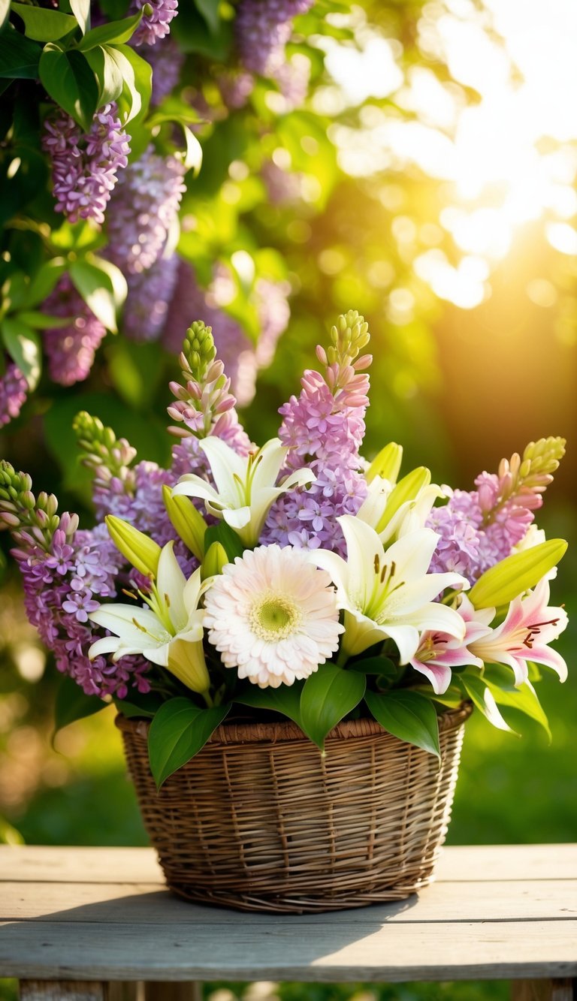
teleop here, will the white lily at (389, 589) fit between the pads at 0.05 meters open?
Options: Yes | No
=> No
What width must the gripper clear to close on the purple lilac cluster at (324, 444)?
Options: 0.07 meters | 0.04 meters
=> 0.07 meters
How long does the purple lilac cluster at (324, 444) measure from end to end?
Options: 0.39 meters | 0.20 meters
=> 0.20 meters
How long would a straight line from the white lily at (389, 589) to the pink lily at (526, 636) be?
Options: 0.13 meters | 0.26 meters
=> 0.13 meters
